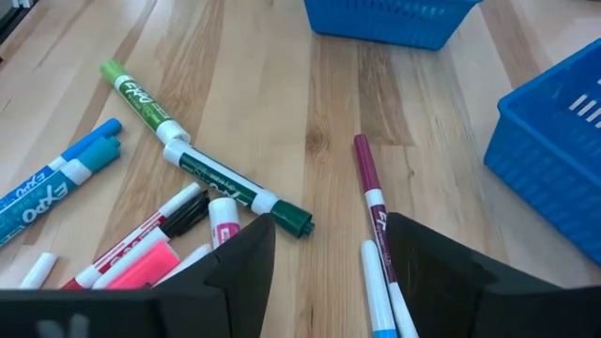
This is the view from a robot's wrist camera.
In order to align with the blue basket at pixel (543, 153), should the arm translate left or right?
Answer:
Right.
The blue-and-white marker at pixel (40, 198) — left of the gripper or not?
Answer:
Yes.
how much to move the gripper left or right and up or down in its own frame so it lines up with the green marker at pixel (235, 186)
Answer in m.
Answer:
Left: 0.054 m / down: 0.024 m.
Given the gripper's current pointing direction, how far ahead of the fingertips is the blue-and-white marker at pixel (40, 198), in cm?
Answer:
8.6 cm.
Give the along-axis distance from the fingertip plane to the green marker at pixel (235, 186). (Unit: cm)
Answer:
8.8 cm.
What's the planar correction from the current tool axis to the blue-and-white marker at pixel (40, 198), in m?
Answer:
Left: 0.185 m / down: 0.032 m.
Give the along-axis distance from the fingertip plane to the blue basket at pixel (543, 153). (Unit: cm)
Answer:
6.6 cm.
